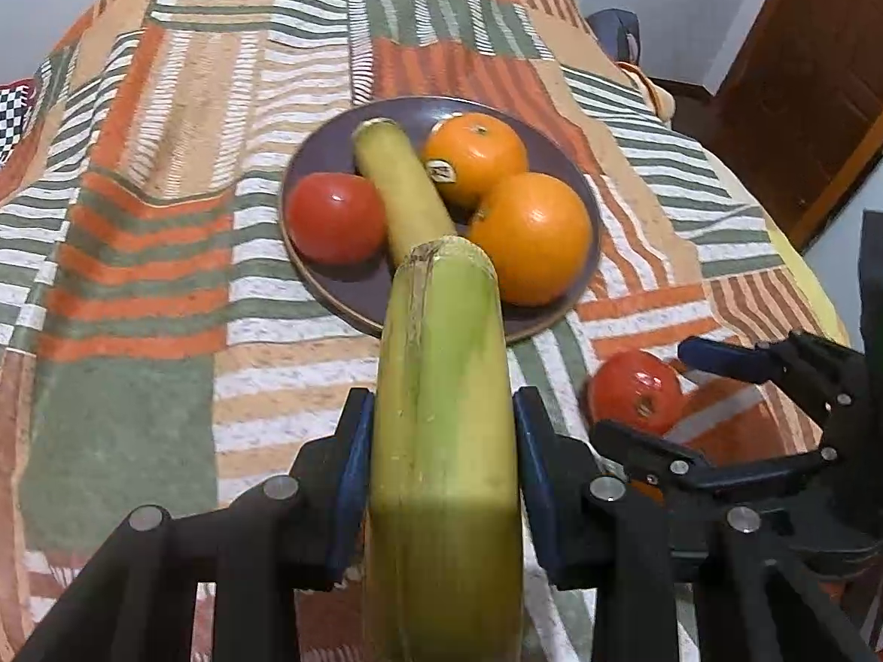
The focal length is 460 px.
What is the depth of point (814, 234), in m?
1.043
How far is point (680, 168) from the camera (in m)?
0.375
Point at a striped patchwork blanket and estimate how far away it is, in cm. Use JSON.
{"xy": [145, 250], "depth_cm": 22.9}
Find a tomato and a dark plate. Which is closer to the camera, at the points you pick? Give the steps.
Tomato: at (337, 216), depth: about 21.1 cm
Dark plate: at (531, 316), depth: about 23.9 cm
Comparison: 21.1 < 23.9
Closer to the camera: tomato
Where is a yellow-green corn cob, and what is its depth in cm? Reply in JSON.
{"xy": [443, 438], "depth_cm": 9.8}
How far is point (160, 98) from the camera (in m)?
0.273
